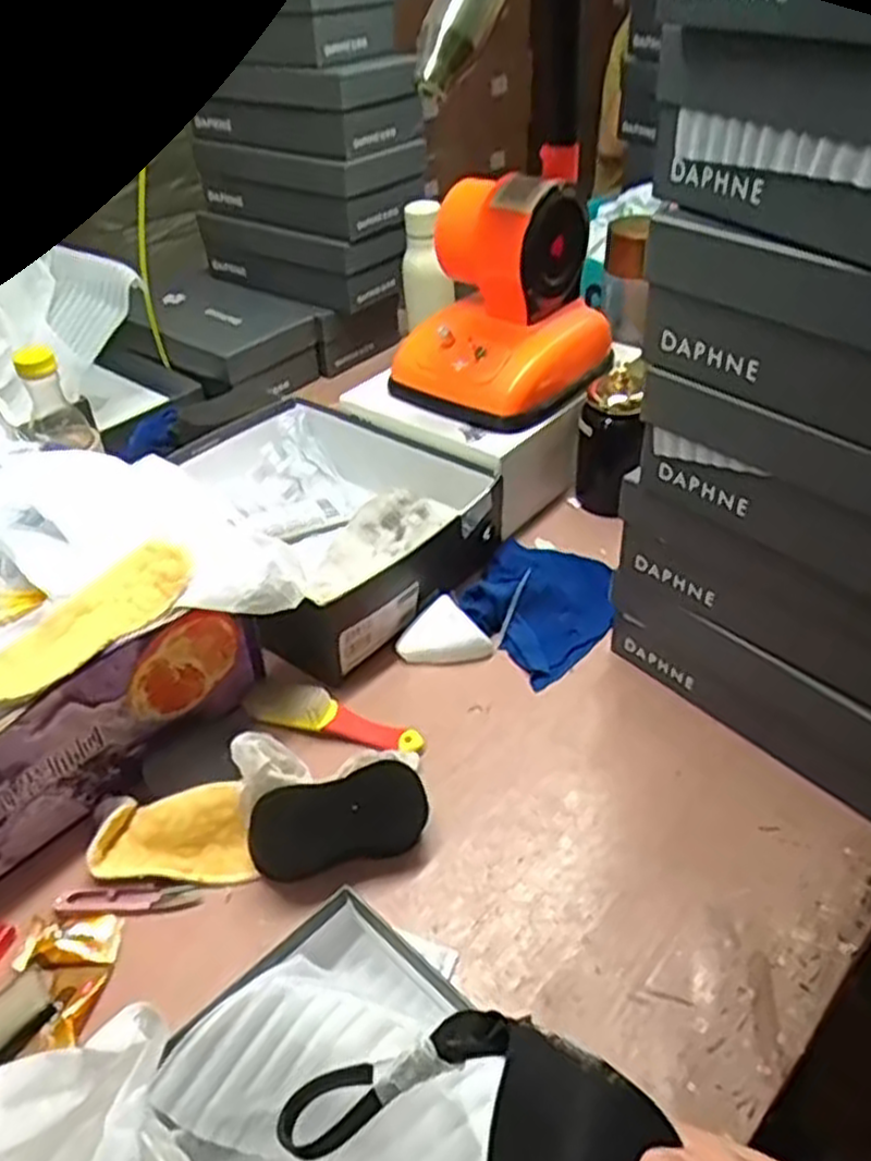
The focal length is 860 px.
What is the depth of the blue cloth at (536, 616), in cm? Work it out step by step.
Endpoints: (510, 659), (610, 568)
Real span ~ 13.0 cm
Span in the image = sqrt((610 - 510)**2 + (659 - 568)**2) = 135 px
Depth = focal length * real span / span in the image = 860 * 13.0 / 135 = 82.8 cm
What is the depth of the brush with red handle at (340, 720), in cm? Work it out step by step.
Endpoints: (245, 699), (424, 741)
Real span ~ 15.5 cm
Span in the image = sqrt((424 - 245)**2 + (741 - 699)**2) = 184 px
Depth = focal length * real span / span in the image = 860 * 15.5 / 184 = 72.4 cm
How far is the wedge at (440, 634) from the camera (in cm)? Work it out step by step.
Endpoints: (433, 601), (488, 658)
Real span ~ 7.2 cm
Span in the image = sqrt((488 - 433)**2 + (658 - 601)**2) = 79 px
Depth = focal length * real span / span in the image = 860 * 7.2 / 79 = 78.4 cm
